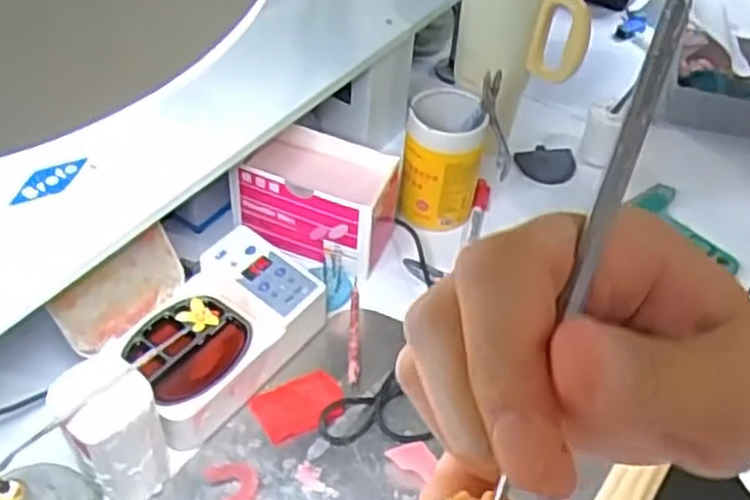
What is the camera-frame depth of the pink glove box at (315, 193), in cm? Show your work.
Edge pixels: (229, 172), (394, 229)
Real size across the view ~ 18.0 cm
Apparent size = sqrt((394 - 229)**2 + (229 - 172)**2) = 175 px
Focal length ~ 770 px
Depth = focal length * real size / apparent size = 770 * 18.0 / 175 = 79.2 cm
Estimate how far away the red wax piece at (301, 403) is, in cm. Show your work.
Edge pixels: (258, 423), (341, 388)
Real size across the view ~ 8.1 cm
Apparent size = sqrt((341 - 258)**2 + (423 - 388)**2) = 90 px
Depth = focal length * real size / apparent size = 770 * 8.1 / 90 = 69.3 cm
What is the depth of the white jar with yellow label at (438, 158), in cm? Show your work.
Edge pixels: (454, 87), (429, 231)
Real size across the view ~ 15.6 cm
Apparent size = sqrt((454 - 429)**2 + (231 - 87)**2) = 146 px
Depth = focal length * real size / apparent size = 770 * 15.6 / 146 = 82.3 cm
